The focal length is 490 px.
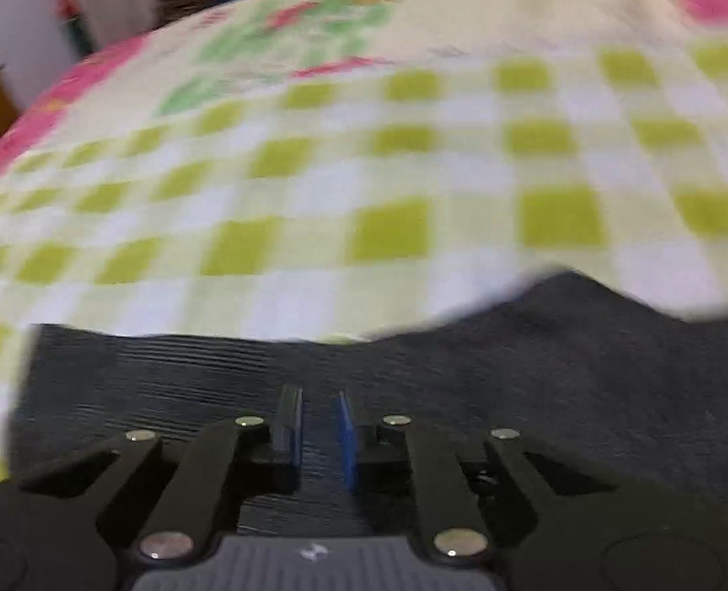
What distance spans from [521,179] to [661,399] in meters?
0.184

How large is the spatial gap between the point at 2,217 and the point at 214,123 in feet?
0.958

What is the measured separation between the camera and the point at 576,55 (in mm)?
427

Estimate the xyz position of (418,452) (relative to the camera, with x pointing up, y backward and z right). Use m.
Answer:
(-0.027, -0.084, 0.010)

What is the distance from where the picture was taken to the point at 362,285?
0.944 feet

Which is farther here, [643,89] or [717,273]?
[643,89]

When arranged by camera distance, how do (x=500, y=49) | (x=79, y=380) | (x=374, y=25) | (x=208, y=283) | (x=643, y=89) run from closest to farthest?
(x=79, y=380) → (x=208, y=283) → (x=643, y=89) → (x=500, y=49) → (x=374, y=25)

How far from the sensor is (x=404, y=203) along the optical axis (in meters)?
0.329

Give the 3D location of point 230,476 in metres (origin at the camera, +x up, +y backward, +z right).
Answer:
(-0.030, -0.076, -0.021)

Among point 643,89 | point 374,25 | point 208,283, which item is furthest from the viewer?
point 374,25

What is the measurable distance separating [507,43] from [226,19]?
0.701m

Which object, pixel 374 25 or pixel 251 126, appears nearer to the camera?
pixel 251 126

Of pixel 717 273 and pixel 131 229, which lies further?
pixel 131 229

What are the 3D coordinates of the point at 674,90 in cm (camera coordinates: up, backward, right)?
(17.9, -36.0, 28.5)

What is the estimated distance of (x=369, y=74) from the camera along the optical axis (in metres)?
0.494

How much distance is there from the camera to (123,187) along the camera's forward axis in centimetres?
48.0

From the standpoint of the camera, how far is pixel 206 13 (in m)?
1.060

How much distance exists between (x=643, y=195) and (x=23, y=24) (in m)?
2.539

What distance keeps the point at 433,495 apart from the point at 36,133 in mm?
1052

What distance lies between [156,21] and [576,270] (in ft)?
7.186

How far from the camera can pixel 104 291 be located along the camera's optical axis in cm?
35.0

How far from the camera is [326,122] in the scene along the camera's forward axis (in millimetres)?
437

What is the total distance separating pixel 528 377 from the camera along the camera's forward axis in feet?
0.649
